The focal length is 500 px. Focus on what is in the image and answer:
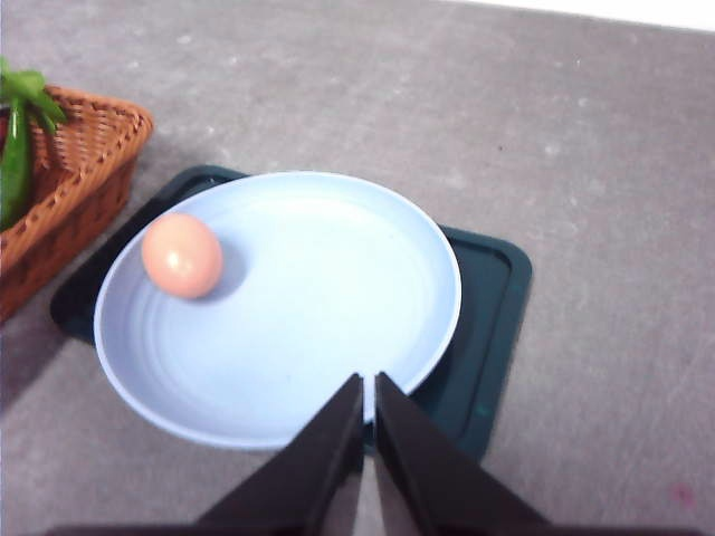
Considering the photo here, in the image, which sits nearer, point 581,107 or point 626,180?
point 626,180

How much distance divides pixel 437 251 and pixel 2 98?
0.32 metres

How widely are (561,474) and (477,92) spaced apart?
0.35m

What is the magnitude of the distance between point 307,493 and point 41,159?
0.41 m

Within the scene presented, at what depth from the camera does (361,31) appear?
557 mm

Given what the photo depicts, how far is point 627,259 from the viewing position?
0.33m

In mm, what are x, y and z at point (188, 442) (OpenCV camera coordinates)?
(-88, 87, 251)

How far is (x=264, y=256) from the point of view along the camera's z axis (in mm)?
324

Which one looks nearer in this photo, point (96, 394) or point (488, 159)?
point (96, 394)

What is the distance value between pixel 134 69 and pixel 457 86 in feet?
1.05

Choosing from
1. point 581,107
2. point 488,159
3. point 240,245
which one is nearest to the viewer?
point 240,245

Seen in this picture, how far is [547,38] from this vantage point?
1.765 ft

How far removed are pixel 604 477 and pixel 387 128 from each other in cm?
30.6

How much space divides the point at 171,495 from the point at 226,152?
0.27m

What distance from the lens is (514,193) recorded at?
0.37 m

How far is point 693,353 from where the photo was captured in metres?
0.28

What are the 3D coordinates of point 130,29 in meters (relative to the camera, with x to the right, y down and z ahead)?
(-0.266, -0.267, 0.570)

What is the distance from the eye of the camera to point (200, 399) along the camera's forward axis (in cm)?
25.5

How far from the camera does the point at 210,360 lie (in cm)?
27.3

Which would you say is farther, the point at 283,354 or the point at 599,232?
the point at 599,232

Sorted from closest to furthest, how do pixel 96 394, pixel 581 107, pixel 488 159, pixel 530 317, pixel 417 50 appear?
1. pixel 96 394
2. pixel 530 317
3. pixel 488 159
4. pixel 581 107
5. pixel 417 50

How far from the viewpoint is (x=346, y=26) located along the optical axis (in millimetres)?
566

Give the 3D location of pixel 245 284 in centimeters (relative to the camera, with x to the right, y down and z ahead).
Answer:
(-7.5, 1.1, 30.9)
